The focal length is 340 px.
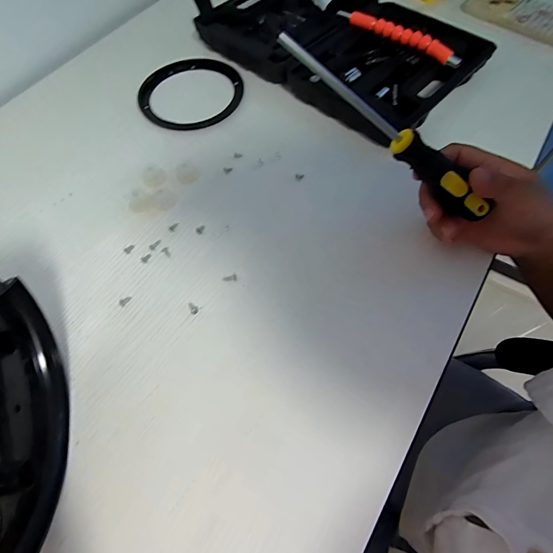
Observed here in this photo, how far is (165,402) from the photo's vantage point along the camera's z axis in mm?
272

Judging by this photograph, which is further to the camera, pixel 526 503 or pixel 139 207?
pixel 139 207

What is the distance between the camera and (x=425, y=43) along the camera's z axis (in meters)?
0.396

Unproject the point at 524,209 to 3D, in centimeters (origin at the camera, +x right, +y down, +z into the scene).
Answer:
(19.1, -5.1, 26.1)

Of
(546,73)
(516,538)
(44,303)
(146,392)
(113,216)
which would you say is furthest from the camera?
(546,73)

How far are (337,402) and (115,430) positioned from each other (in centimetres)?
18.1

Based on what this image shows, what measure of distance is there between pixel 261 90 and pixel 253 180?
14.9 cm

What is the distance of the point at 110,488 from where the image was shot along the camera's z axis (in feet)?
0.788

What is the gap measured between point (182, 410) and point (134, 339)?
7.2 centimetres

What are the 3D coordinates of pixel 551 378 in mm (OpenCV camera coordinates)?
(215, 79, 266)

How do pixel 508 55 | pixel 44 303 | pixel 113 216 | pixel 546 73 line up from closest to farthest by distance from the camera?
pixel 44 303, pixel 113 216, pixel 508 55, pixel 546 73

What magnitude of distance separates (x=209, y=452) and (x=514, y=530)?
0.684 ft

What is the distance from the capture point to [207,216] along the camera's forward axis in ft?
1.131

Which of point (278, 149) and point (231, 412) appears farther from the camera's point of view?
point (278, 149)

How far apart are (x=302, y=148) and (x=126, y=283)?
0.231m

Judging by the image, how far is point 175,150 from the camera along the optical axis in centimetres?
38.9

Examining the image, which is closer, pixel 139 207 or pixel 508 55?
pixel 139 207

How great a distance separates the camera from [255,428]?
0.924 ft

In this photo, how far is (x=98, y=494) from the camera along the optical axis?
0.778ft

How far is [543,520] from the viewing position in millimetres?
207

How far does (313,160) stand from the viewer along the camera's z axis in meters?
0.368

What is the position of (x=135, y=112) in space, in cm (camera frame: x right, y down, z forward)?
(-17.6, -20.5, 42.5)

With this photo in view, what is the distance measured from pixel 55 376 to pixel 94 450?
2.63 inches
